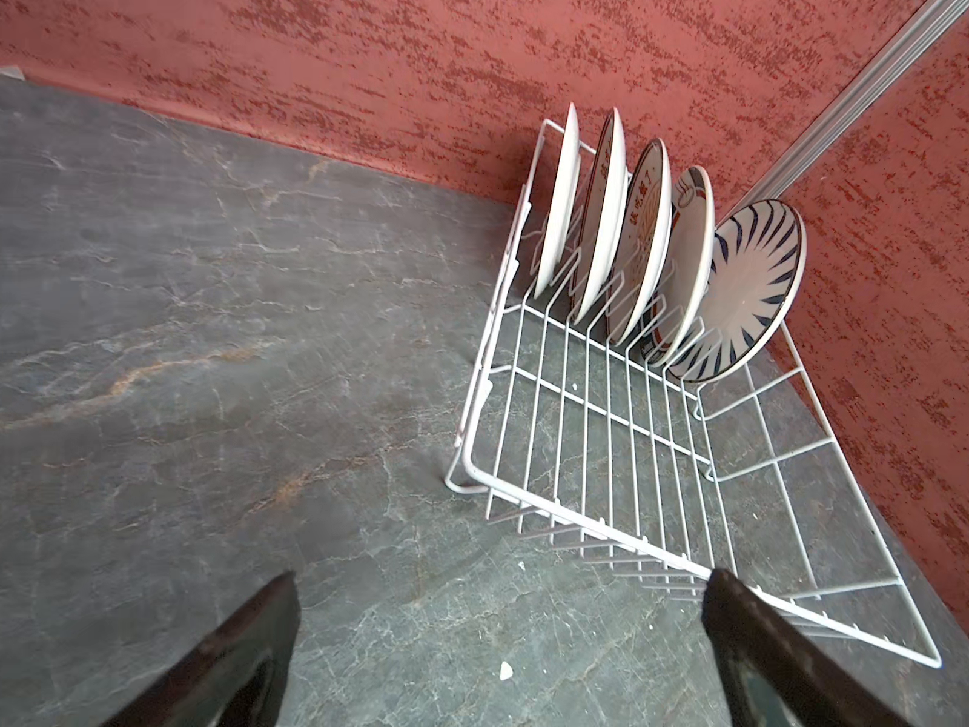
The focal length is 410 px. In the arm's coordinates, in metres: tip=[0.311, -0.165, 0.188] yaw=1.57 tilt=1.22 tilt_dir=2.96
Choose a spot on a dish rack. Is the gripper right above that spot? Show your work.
Dish rack: pixel (665, 480)
Spot straight below the gripper: (351, 681)
Gap right in the image ≈ 0.260 m
Gap up in the image ≈ 0.152 m
Image right, in the arm's axes = (cos(yaw), sin(yaw)) = (cos(1.57), sin(1.57)) = (0.001, 1.000)
Image up, in the arm's axes = (-sin(yaw), cos(yaw)) = (-1.000, 0.001)
Move = gap right × image right + gap up × image up = 0.260 × (0.001, 1.000) + 0.152 × (-1.000, 0.001) = (-0.152, 0.260) m
Target = tip + move = (0.311, -0.165) + (-0.152, 0.260) = (0.159, 0.095) m
Distance to move = √((-0.152)² + 0.260²) = 0.301 m
Lined up (within 0.02 m)? 0.301 ≥ 0.02, so no
